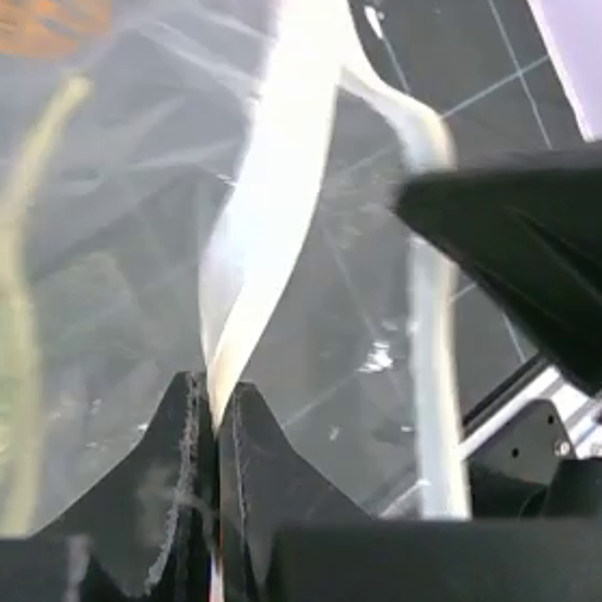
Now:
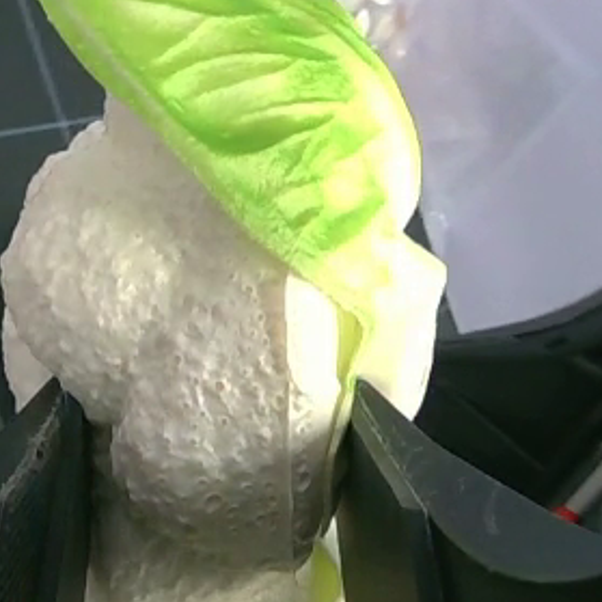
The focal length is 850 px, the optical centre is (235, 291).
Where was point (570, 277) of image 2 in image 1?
out of view
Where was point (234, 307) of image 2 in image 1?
moved
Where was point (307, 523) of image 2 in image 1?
moved
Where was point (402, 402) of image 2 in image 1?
moved
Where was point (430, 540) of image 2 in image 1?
on the gripper
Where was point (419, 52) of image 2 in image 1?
out of view
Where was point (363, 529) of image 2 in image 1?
on the gripper
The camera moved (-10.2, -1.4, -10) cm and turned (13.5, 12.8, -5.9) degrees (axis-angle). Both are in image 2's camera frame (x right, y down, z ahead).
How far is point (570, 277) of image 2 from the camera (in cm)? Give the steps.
Same point in image 1: out of view, so can't triangulate
Depth by eye ≈ 77.1 cm
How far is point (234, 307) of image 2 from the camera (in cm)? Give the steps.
Same point in image 1: it moved, so can't triangulate
Depth by eye ≈ 11.2 cm
